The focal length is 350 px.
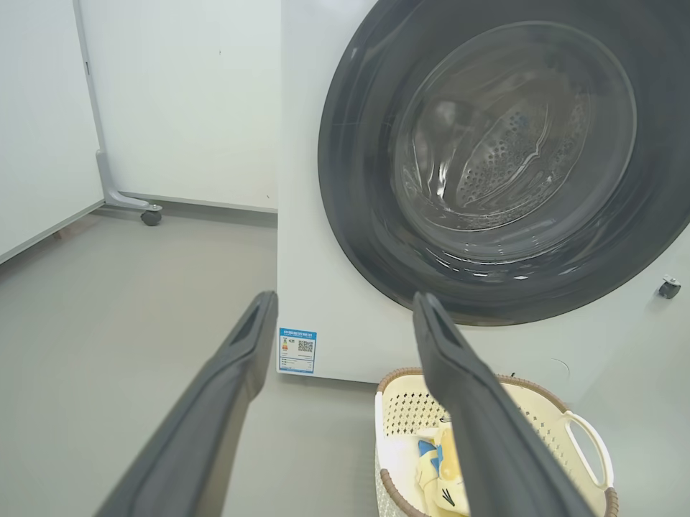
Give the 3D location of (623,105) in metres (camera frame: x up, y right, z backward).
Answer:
(0.185, 0.337, -0.416)

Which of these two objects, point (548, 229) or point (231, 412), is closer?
point (231, 412)

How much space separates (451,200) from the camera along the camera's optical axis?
1.721 ft

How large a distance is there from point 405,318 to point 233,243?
28.41 inches

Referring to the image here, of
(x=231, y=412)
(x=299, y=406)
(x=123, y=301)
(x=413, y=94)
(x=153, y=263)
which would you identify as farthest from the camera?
(x=153, y=263)

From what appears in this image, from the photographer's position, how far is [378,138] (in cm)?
44.0

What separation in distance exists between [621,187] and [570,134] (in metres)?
0.10

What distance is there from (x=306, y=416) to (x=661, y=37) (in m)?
0.71

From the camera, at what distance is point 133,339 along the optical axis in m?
0.73

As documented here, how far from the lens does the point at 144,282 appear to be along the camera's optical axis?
35.58 inches

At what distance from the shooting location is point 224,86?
102.1 cm

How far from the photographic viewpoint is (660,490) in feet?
1.88

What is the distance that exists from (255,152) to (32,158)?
576mm

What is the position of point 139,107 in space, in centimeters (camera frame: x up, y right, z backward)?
(46.5, -63.4, -105.4)

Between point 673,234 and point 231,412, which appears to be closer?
point 231,412

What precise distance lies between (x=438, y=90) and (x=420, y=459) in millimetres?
533

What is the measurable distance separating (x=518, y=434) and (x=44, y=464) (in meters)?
0.70

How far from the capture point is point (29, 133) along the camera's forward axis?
0.84 metres

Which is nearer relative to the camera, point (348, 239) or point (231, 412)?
point (231, 412)

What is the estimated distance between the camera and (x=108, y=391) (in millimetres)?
622

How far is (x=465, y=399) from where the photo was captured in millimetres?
74

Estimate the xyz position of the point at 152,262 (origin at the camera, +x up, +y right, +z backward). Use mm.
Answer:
(-11, -547, -990)

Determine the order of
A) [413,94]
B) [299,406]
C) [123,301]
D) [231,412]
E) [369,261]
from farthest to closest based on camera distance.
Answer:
[123,301]
[299,406]
[369,261]
[413,94]
[231,412]
